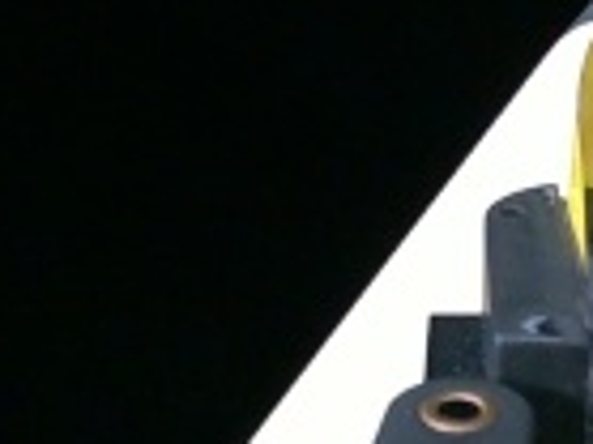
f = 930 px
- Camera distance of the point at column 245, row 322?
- 112.6 cm
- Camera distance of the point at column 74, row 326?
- 101.9 cm
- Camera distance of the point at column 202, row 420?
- 111.6 cm
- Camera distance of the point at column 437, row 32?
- 120.9 cm
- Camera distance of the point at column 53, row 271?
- 99.7 cm
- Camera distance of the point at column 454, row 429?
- 7.0 cm
